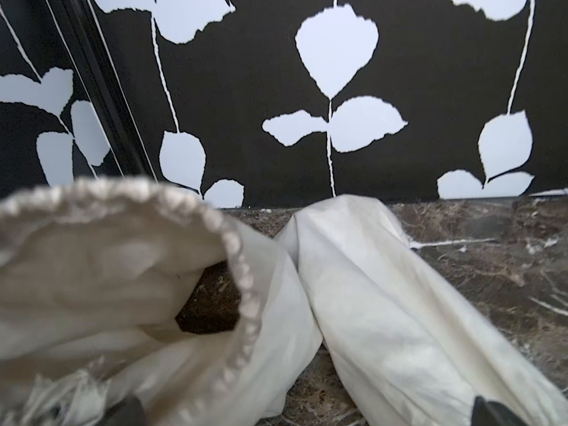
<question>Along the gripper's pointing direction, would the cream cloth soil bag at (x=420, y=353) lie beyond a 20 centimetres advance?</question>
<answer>no</answer>
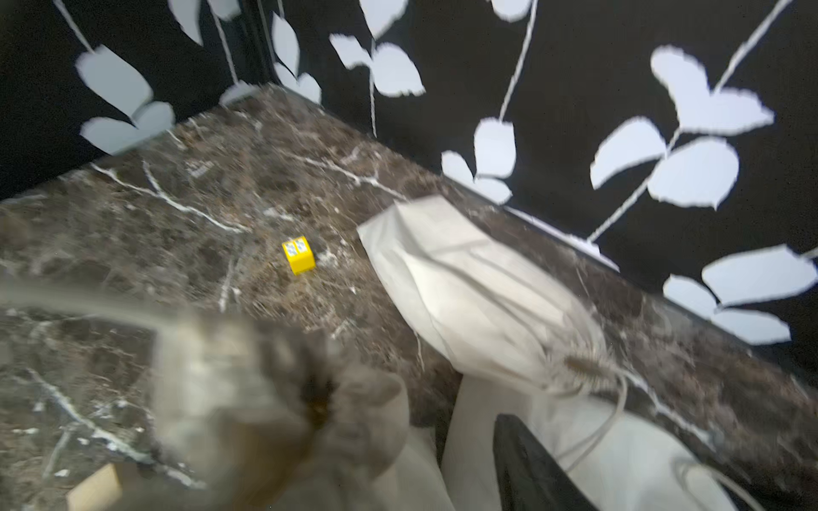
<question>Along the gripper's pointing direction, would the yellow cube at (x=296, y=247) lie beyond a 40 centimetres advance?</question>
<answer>no</answer>
